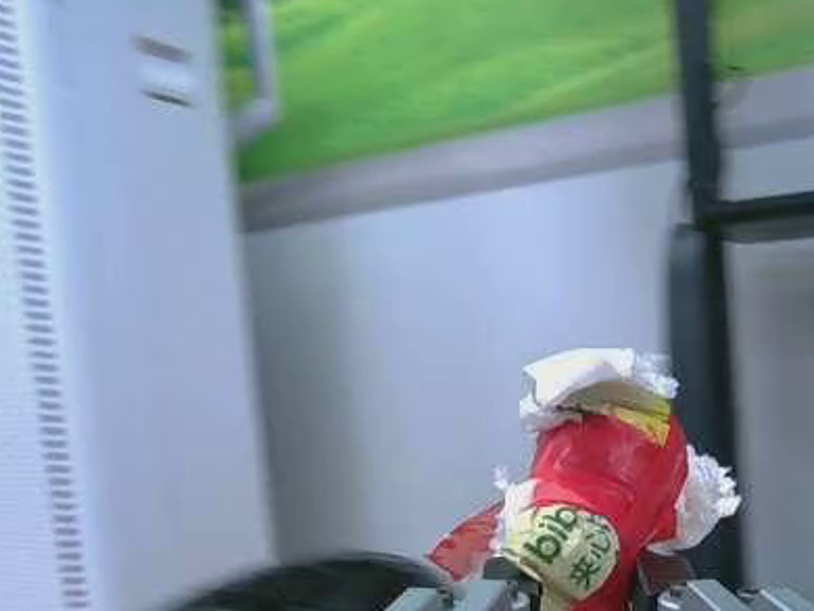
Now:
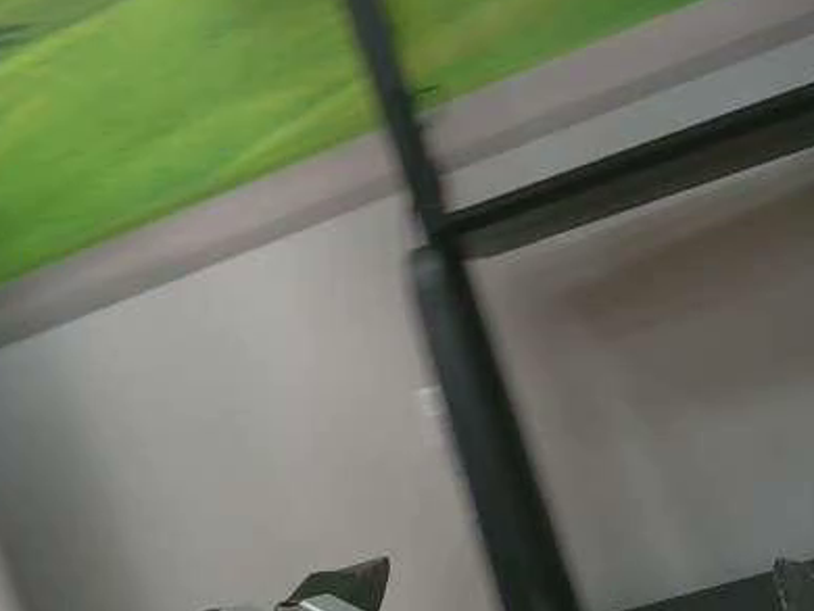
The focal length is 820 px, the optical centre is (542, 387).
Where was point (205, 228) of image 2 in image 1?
[490, 156]
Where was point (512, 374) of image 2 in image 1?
[741, 362]
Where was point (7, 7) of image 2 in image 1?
out of view
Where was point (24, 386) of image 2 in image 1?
[308, 263]
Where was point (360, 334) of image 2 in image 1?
[605, 287]
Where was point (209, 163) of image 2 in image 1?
[508, 97]
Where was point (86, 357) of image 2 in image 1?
[363, 250]
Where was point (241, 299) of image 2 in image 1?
[506, 229]
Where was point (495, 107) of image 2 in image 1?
[795, 92]
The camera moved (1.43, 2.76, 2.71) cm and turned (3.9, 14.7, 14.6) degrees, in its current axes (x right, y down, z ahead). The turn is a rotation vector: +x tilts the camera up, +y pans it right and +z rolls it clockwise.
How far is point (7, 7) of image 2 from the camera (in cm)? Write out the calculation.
Same point in image 1: out of view, so can't triangulate
Estimated depth ~ 112.6 cm
